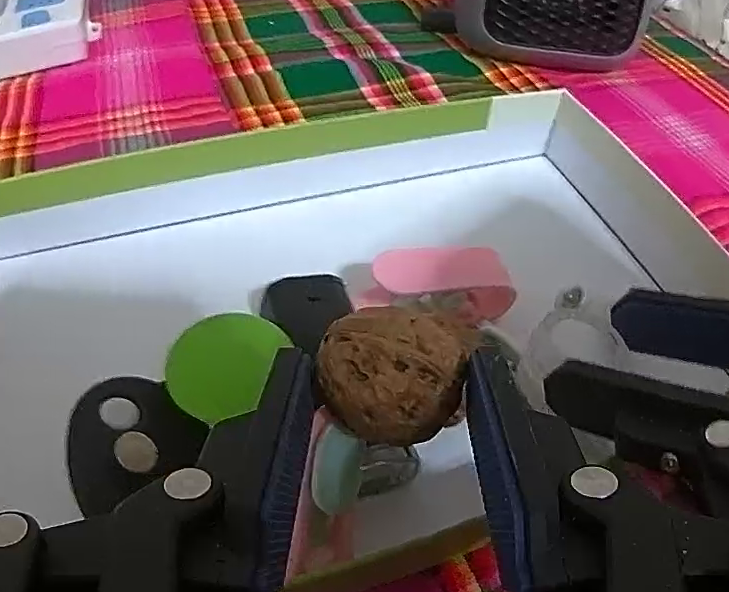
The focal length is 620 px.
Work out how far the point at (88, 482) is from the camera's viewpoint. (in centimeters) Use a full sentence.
The point at (88, 482) has a depth from the camera of 13.2 centimeters.
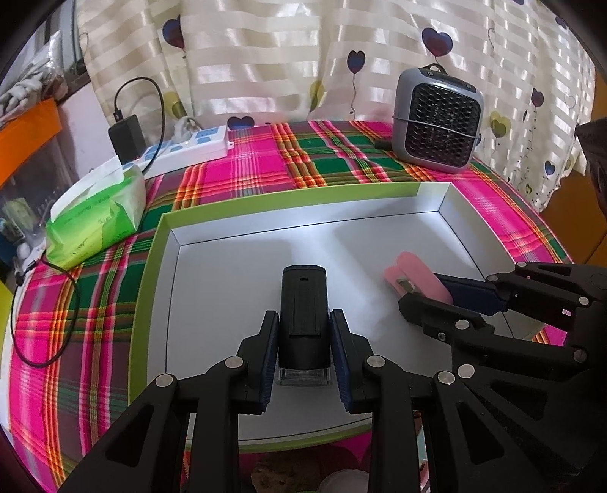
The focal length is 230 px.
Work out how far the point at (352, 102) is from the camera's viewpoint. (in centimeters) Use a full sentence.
The point at (352, 102) has a depth from the camera of 35.3 centimeters.
